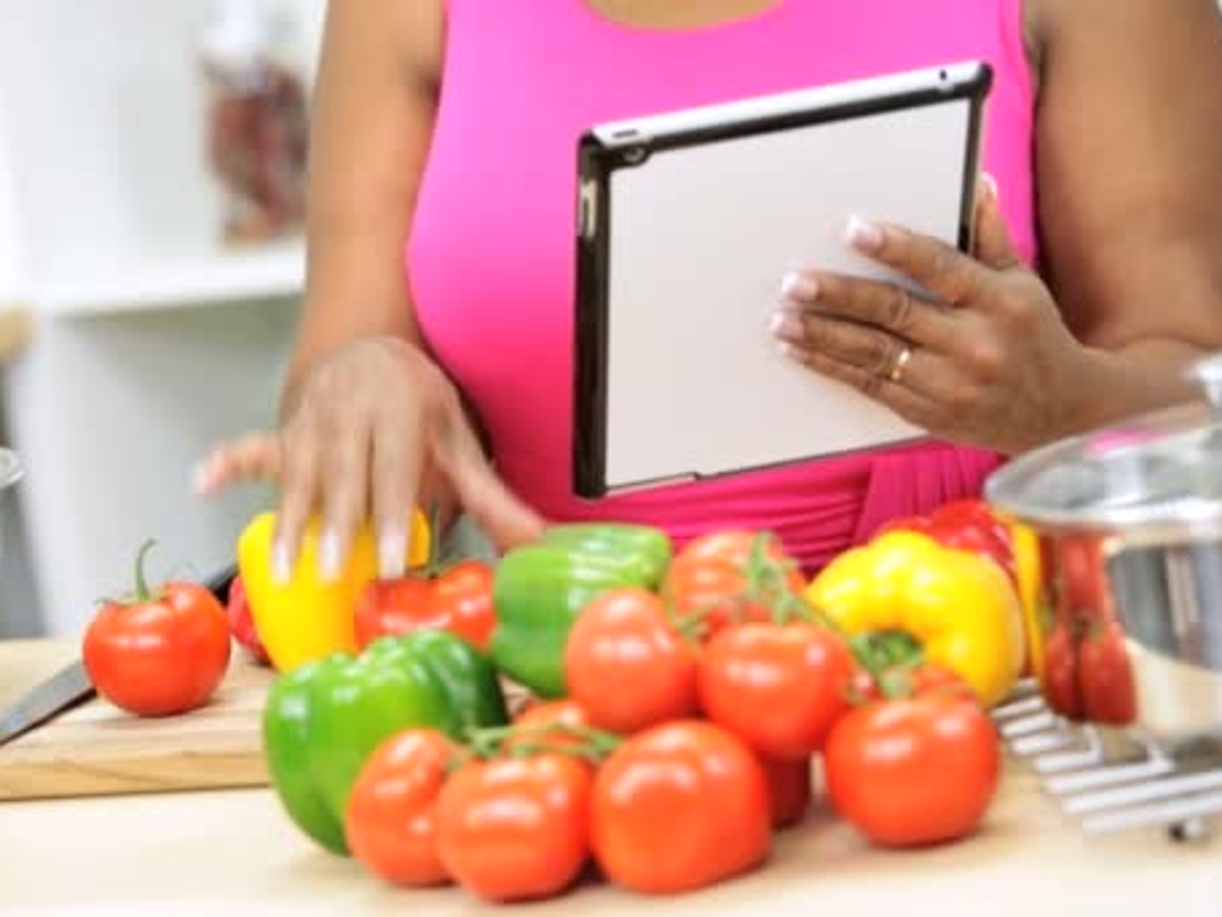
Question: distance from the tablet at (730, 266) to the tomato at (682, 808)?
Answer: Around 0.37 m.

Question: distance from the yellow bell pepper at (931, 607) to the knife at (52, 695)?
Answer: Around 0.50 m.

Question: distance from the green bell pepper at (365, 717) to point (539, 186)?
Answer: Around 0.61 m.

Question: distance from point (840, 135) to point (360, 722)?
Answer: Around 0.34 m.

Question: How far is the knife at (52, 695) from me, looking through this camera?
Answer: 1.82 m.

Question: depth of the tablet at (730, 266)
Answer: Maybe 1.71 m.

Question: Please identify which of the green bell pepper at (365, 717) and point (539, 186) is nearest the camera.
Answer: The green bell pepper at (365, 717) is nearer.

